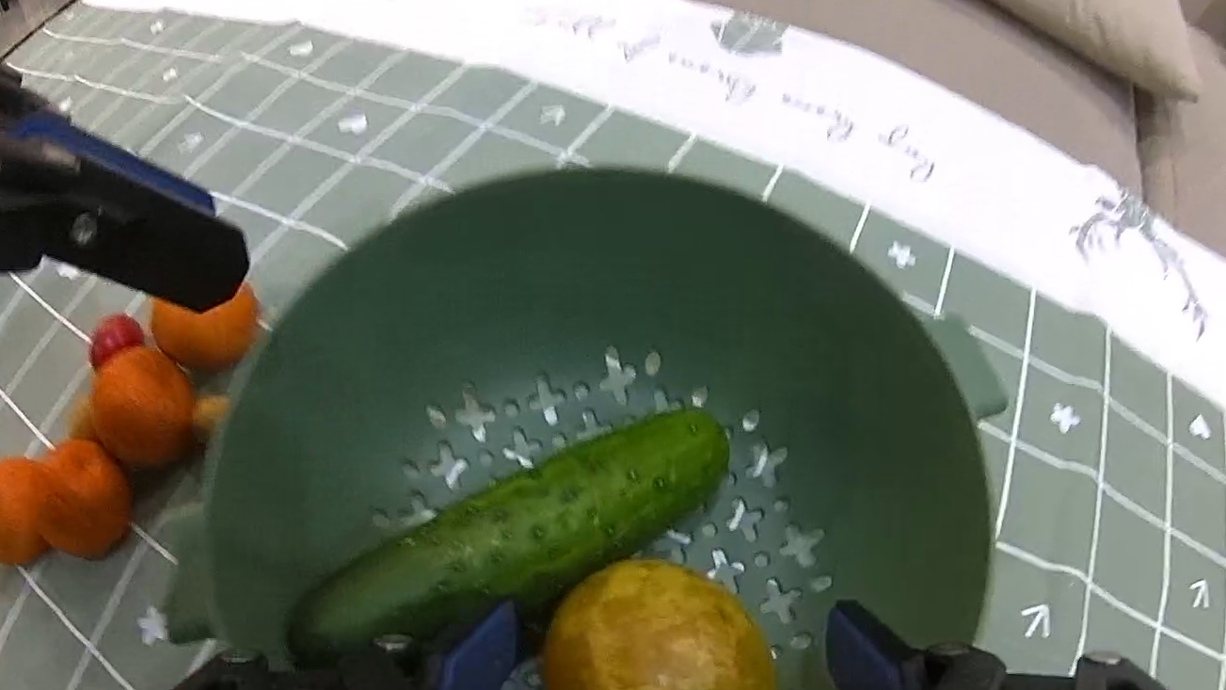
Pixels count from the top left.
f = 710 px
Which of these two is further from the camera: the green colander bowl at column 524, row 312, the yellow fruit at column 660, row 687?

the green colander bowl

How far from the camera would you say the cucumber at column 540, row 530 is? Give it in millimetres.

Maybe 178 mm.

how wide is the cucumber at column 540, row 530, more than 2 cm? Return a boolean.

true

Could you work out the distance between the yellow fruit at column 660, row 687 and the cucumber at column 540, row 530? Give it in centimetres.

Best guess: 5 cm.

